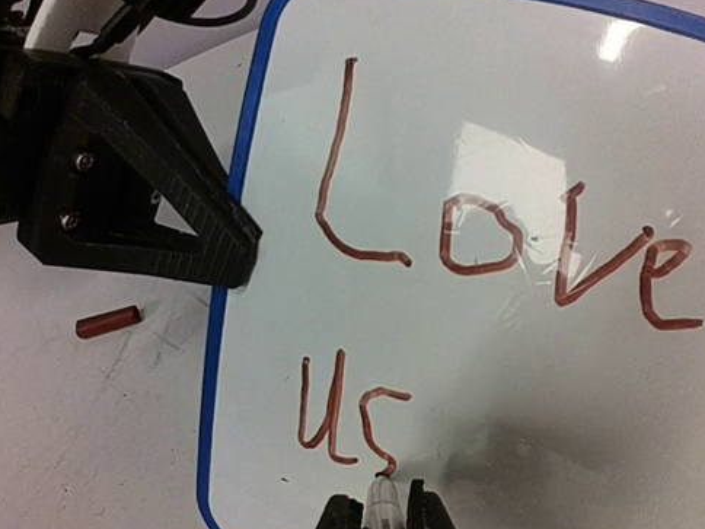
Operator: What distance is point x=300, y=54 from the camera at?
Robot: 12.7 centimetres
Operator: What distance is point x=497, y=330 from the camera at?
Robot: 11.4 centimetres
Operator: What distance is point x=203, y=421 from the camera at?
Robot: 16.8 centimetres
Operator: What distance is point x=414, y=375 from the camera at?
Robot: 12.6 centimetres
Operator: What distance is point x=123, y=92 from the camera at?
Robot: 13.9 centimetres
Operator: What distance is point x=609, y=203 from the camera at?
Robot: 9.8 centimetres
